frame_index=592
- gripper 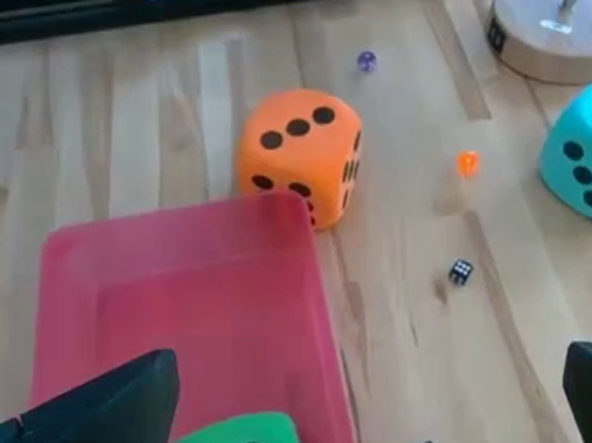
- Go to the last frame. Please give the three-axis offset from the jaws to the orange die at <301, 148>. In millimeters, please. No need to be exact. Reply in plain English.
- The arm brings its fingertips to the orange die at <301, 148> by translating the gripper 34 mm left, 13 mm up and 298 mm forward.
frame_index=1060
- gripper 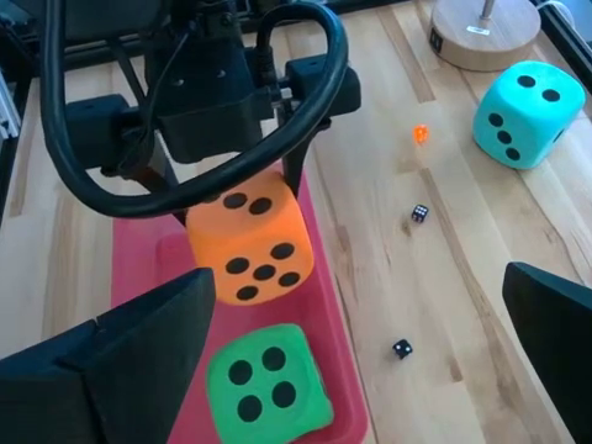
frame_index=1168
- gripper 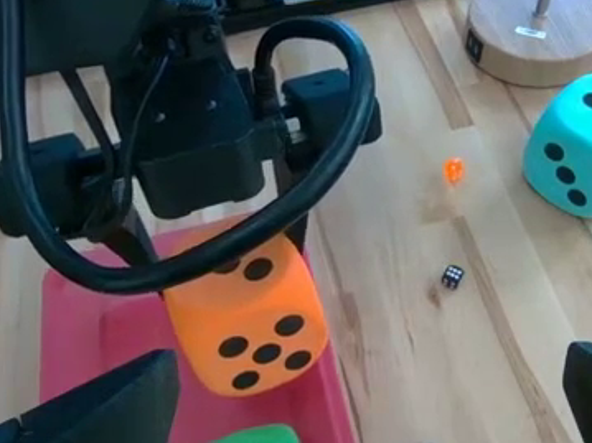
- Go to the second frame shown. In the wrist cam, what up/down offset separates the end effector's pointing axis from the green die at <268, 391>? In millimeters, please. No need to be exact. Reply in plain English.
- Seen from the wrist camera, the green die at <268, 391> sits off the gripper axis vertically, at 156 mm down.
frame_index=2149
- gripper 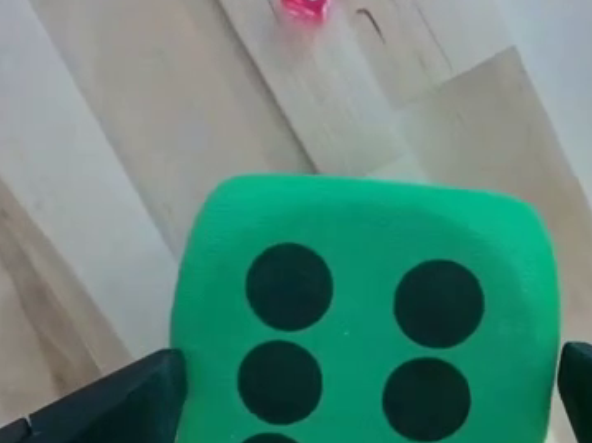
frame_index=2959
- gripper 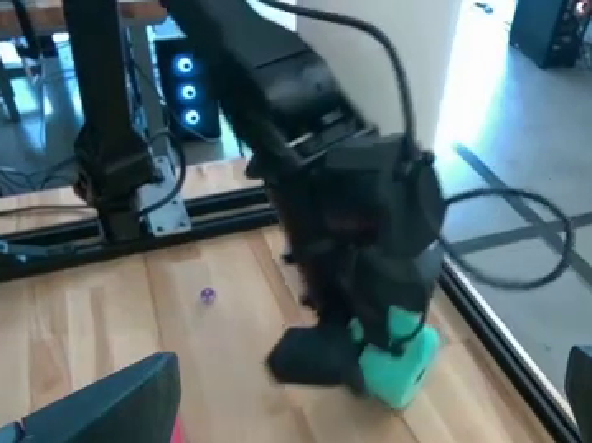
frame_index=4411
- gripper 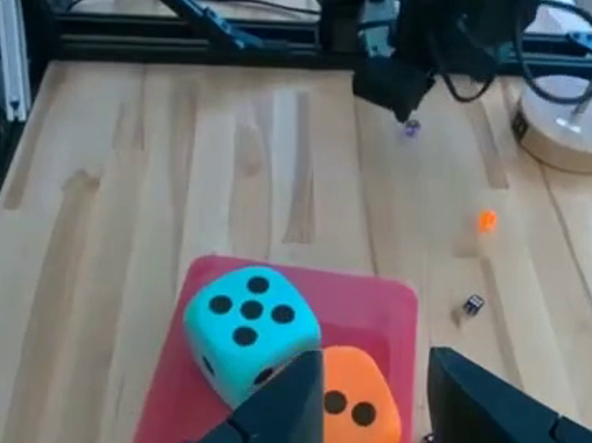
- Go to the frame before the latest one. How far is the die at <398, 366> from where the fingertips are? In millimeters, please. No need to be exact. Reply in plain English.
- The die at <398, 366> sits 417 mm from the gripper's fingertips.
